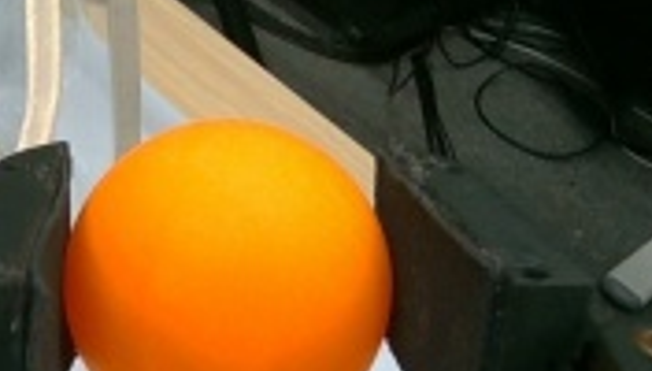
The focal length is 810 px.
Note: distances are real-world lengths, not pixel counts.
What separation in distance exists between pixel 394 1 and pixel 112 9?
1.453 m

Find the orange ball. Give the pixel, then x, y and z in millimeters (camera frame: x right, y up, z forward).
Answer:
[227,283], at (-10, -10, 82)

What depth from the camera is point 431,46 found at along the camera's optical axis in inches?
70.86

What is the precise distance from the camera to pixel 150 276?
0.082 metres

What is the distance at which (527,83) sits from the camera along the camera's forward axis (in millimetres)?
1812

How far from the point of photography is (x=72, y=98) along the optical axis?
432 millimetres

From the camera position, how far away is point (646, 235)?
1553 mm

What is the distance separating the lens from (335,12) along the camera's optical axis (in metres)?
1.702

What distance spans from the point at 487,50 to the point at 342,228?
1.842 metres

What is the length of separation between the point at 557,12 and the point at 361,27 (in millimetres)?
499

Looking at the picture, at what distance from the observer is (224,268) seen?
0.269 feet

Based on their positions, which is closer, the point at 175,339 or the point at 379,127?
the point at 175,339

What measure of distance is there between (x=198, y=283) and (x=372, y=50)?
1.644 meters

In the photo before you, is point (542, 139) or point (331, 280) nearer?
point (331, 280)

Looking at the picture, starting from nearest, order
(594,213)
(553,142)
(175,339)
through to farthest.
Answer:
(175,339)
(594,213)
(553,142)

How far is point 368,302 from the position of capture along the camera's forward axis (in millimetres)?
91

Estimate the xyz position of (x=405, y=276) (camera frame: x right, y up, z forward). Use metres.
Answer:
(0.008, -0.010, 0.095)

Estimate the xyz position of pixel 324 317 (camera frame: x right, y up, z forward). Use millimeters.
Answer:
(-1, -14, 86)
